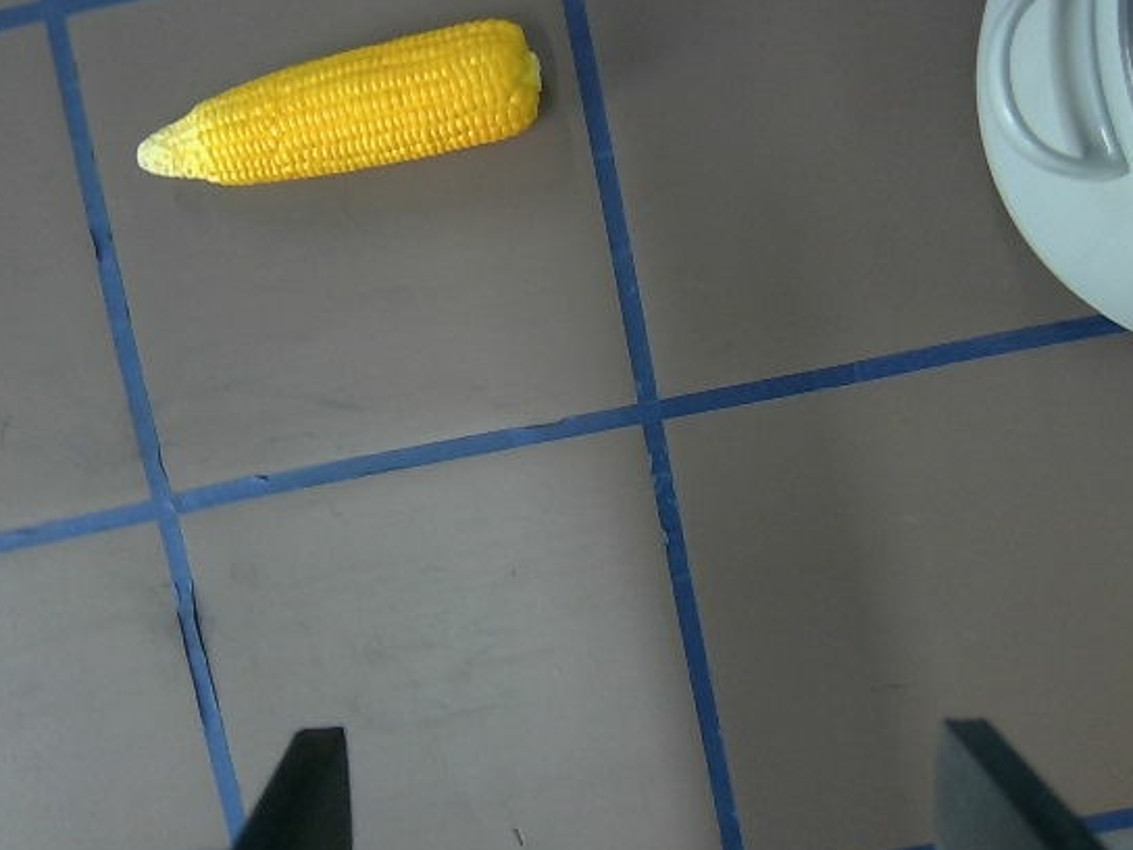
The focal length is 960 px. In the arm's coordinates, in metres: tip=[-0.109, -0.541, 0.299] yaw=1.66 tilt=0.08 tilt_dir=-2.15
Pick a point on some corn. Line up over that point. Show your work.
Corn: at (450, 88)
Spot straight below the gripper: (624, 482)
Offset right in the image ~ -0.072 m
Offset up in the image ~ 0.174 m
Image right, in the arm's axes = (cos(yaw), sin(yaw)) = (cos(1.66), sin(1.66)) = (-0.089, 0.996)
Image up, in the arm's axes = (-sin(yaw), cos(yaw)) = (-0.996, -0.089)
Move = offset right * image right + offset up * image up = -0.072 * (-0.089, 0.996) + 0.174 * (-0.996, -0.089) = (-0.167, -0.087) m
Target = tip + move = (-0.109, -0.541) + (-0.167, -0.087) = (-0.276, -0.628) m
Distance to move = sqrt((-0.167)**2 + (-0.087)**2) = 0.188 m
Lined up before moving (within 0.02 m)? 0.188 >= 0.02, so no
